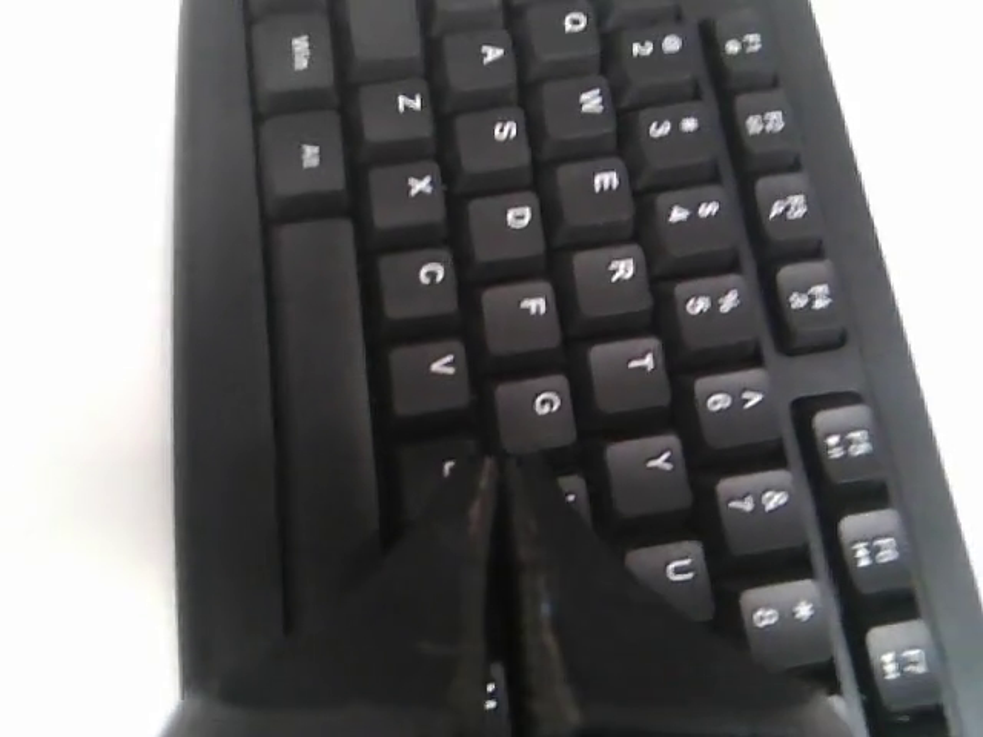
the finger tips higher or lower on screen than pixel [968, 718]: higher
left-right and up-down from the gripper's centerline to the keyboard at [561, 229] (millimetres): 14 to the right; 40 up
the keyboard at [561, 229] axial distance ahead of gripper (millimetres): 51
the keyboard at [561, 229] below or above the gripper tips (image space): above
